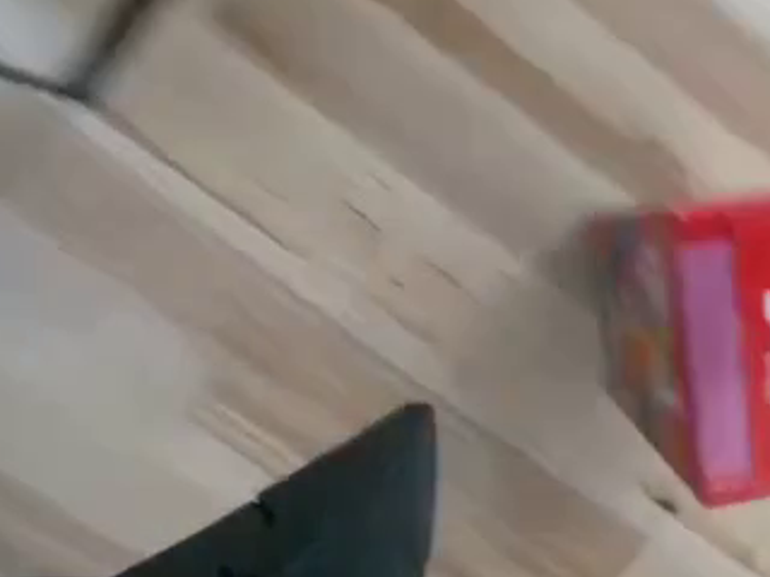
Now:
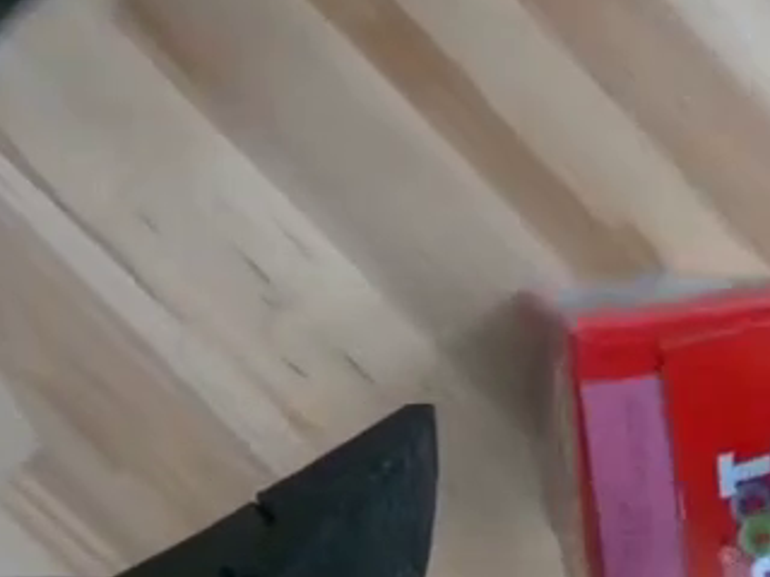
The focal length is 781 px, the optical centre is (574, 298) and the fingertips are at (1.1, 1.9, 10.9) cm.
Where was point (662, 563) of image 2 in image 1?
[728, 369]
